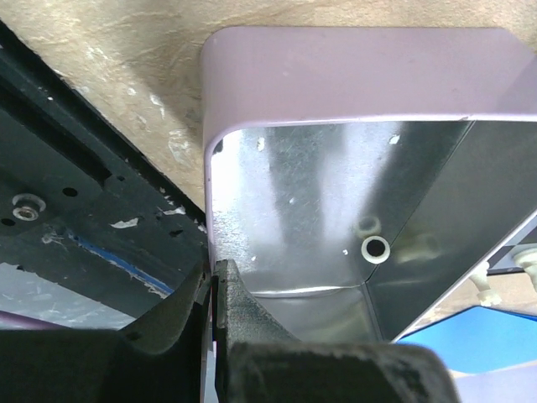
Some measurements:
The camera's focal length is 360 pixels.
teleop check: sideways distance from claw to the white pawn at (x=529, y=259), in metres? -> 0.19 m right
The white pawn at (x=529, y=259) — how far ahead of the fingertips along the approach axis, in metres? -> 0.04 m
